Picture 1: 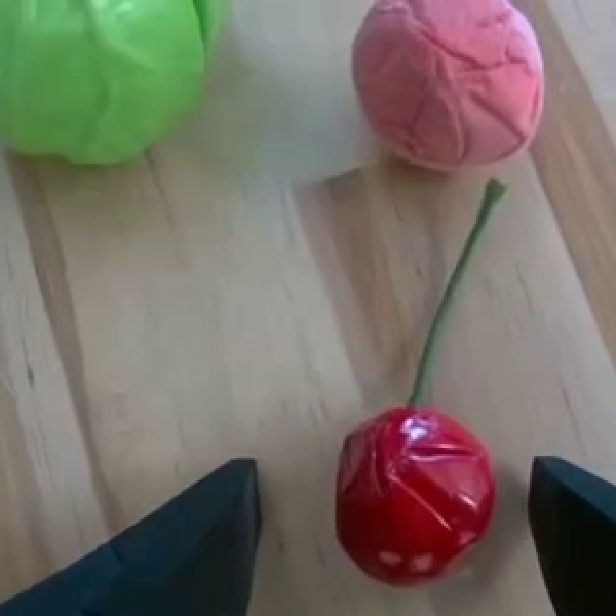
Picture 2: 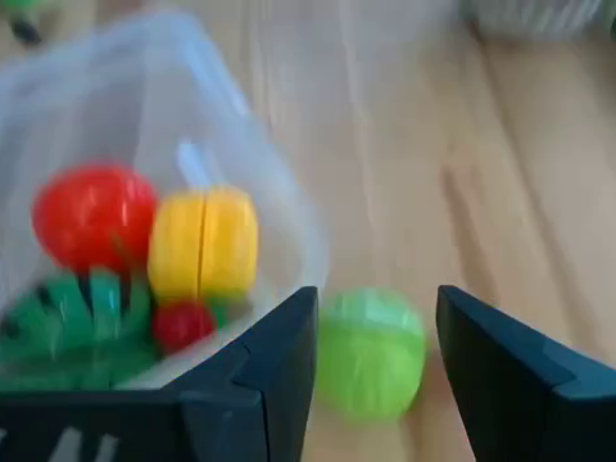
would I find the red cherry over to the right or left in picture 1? right
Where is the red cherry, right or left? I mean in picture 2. left
